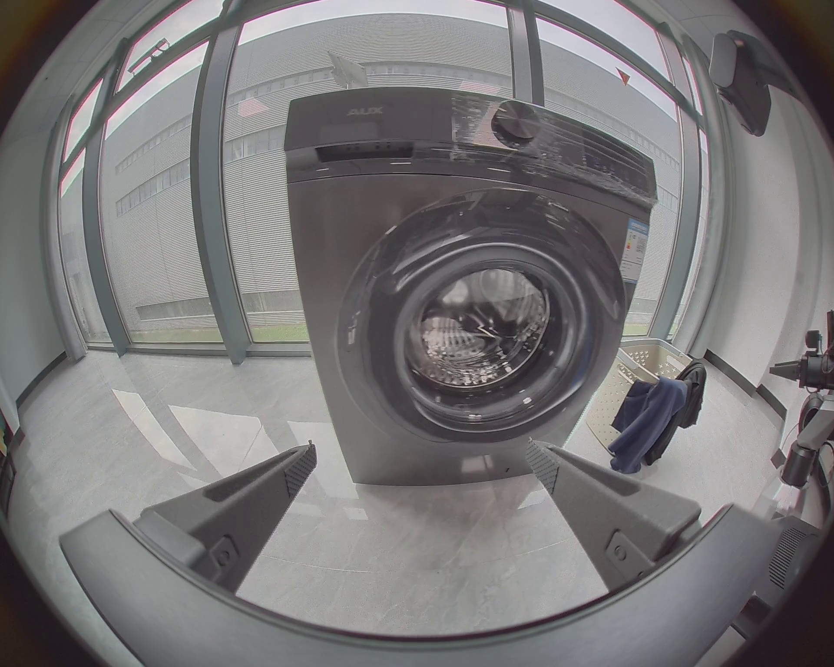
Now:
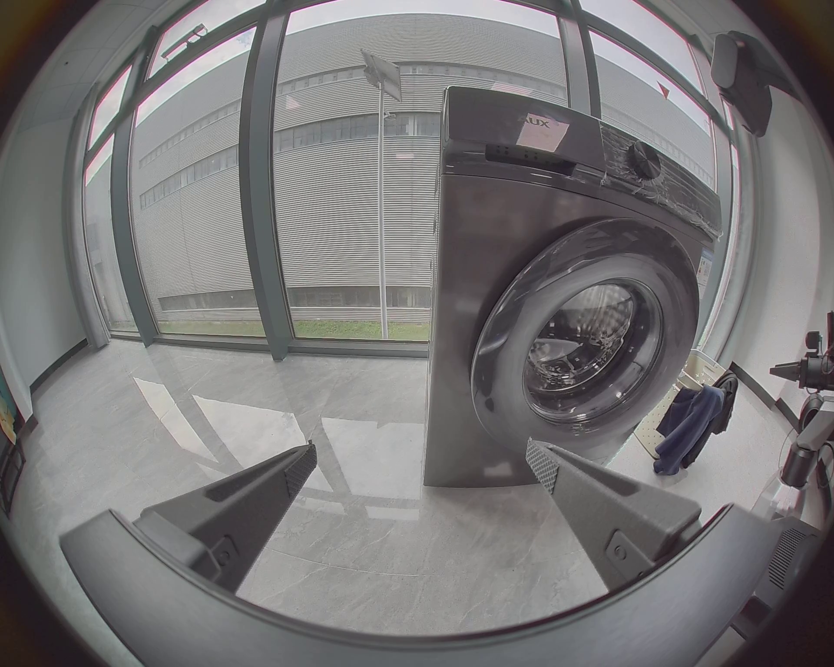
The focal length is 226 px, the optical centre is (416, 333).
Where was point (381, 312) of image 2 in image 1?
hidden
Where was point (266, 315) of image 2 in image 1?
[221, 321]
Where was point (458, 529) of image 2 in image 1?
[384, 527]
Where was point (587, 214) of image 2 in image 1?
[442, 195]
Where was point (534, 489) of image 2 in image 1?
[470, 488]
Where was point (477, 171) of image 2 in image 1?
[316, 174]
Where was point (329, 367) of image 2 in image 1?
[282, 369]
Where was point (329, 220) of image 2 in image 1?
[276, 226]
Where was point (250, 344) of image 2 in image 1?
[212, 350]
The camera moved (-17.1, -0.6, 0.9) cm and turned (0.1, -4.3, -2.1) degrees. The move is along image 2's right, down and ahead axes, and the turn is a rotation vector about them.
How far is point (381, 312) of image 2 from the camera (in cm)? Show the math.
In image 1: hidden, so can't triangulate
Estimated depth ≈ 114.0 cm
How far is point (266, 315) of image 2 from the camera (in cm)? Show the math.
In image 1: (221, 321)
Lens distortion: too large to triangulate
Estimated depth ≈ 99.9 cm
